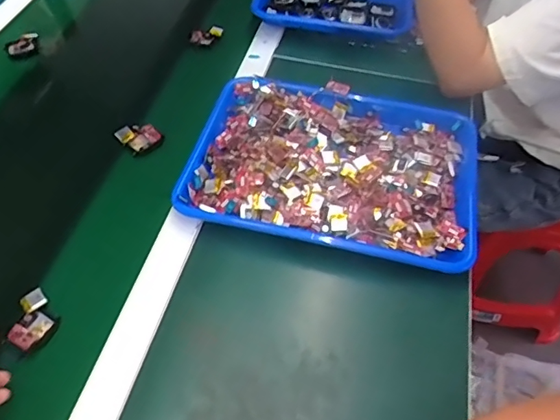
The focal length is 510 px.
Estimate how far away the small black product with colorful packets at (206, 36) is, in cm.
79.9
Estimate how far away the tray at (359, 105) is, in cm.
60.9
